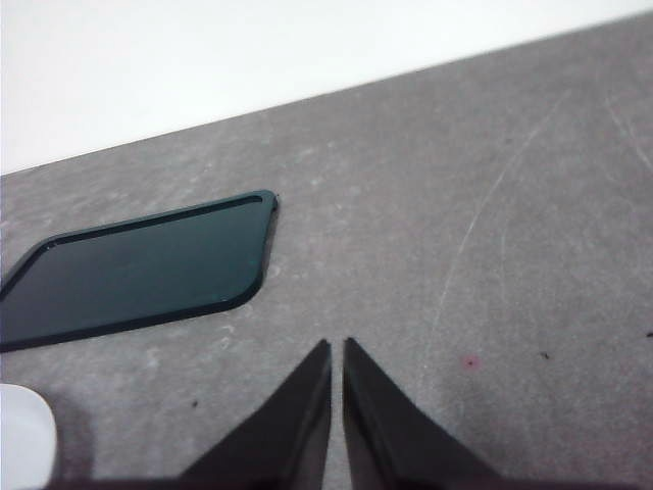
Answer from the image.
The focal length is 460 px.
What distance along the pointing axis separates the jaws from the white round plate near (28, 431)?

4.4 inches

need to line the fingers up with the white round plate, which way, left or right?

left

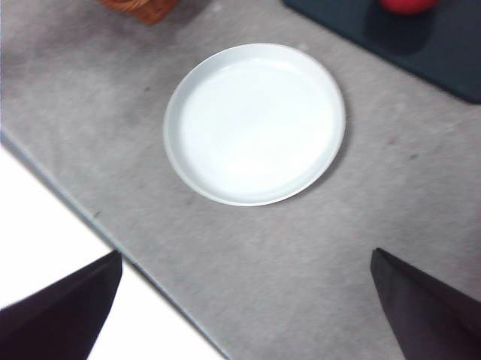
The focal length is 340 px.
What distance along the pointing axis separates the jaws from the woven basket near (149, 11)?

13.7 inches

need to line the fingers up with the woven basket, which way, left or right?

left

